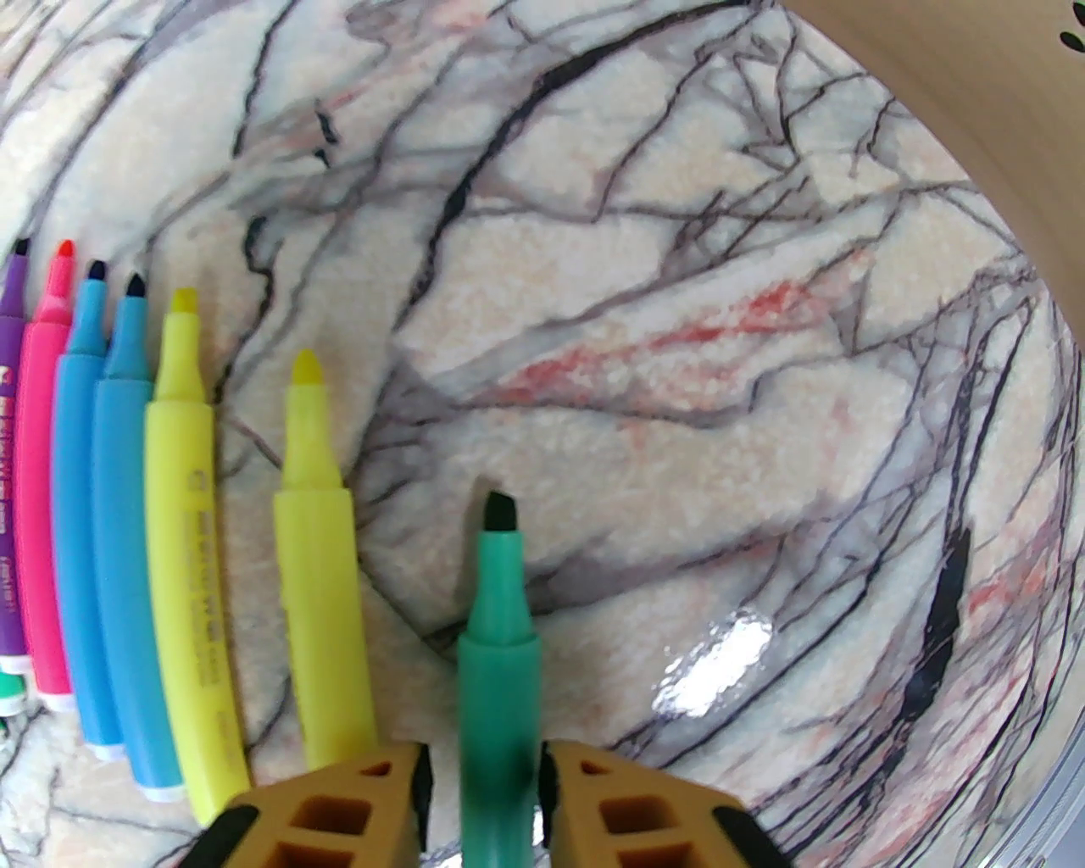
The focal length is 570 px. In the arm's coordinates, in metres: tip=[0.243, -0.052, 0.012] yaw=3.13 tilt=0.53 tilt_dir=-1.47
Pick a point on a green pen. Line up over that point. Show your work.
Green pen: pixel (497, 670)
Spot straight below the gripper: (501, 719)
Error right in the image: about -0.001 m
Error up in the image: about 0.010 m
Image right, in the arm's axes = (cos(yaw), sin(yaw)) = (cos(3.13), sin(3.13)) = (-1.000, 0.012)
Image up, in the arm's axes = (-sin(yaw), cos(yaw)) = (-0.012, -1.000)
Move = error right * image right + error up * image up = -0.001 * (-1.000, 0.012) + 0.010 * (-0.012, -1.000) = (0.001, -0.010) m
New position = tip + move = (0.243, -0.052) + (0.001, -0.010) = (0.244, -0.062) m
Length of the move = sqrt(0.001^2 + (-0.010)^2) = 0.010 m
Lined up to begin with (within 0.02 m)? 0.010 < 0.02, so yes
